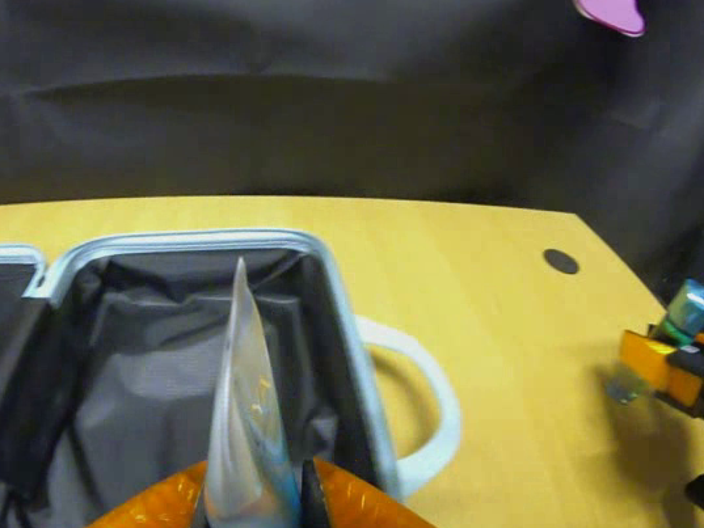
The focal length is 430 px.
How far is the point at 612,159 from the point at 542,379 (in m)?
0.437

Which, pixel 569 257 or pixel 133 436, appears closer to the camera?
pixel 133 436

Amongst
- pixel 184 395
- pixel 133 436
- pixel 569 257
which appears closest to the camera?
pixel 133 436

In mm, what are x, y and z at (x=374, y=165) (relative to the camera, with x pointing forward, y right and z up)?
(502, 31, 137)

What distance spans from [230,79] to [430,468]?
431mm

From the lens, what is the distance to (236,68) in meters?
0.382

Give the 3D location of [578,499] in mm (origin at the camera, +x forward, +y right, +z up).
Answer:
(233, 186, -193)

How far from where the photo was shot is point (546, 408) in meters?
0.305

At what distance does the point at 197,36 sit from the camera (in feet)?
1.140

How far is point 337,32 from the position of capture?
37.6cm

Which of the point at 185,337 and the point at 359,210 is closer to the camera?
the point at 185,337

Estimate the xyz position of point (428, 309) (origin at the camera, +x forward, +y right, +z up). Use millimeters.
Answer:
(385, 73, -48)

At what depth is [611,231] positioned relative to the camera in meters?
0.610

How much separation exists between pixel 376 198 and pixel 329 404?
358 millimetres

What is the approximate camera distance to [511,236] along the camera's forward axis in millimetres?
521

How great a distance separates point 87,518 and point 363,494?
0.174 m

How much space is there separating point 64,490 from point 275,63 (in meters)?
0.459

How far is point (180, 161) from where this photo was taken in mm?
440

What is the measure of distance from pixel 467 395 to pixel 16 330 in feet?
1.081

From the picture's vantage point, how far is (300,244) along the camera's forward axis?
32.4cm

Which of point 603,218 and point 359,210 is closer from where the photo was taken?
point 359,210

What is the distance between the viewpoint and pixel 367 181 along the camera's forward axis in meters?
0.517

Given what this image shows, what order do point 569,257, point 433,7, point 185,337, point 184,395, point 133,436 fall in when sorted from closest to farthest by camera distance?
point 133,436
point 184,395
point 185,337
point 433,7
point 569,257
